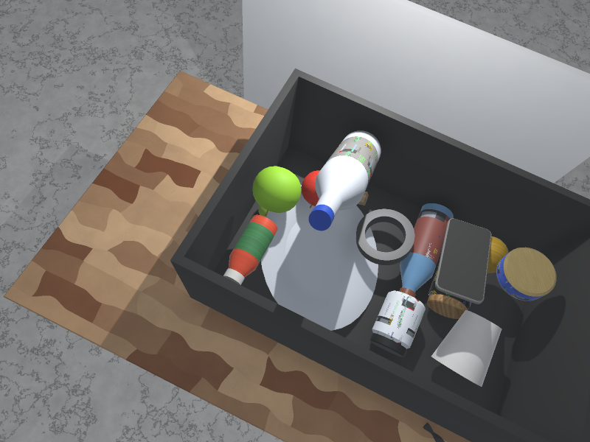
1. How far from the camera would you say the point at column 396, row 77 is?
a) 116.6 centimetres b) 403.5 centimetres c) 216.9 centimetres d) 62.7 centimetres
a)
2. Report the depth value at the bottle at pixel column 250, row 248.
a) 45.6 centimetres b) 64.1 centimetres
b)
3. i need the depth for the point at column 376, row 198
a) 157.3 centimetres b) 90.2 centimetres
b)
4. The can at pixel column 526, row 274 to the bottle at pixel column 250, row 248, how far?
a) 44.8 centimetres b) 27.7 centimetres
a)
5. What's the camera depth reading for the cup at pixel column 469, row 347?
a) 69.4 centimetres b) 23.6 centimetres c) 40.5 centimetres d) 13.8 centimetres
a)
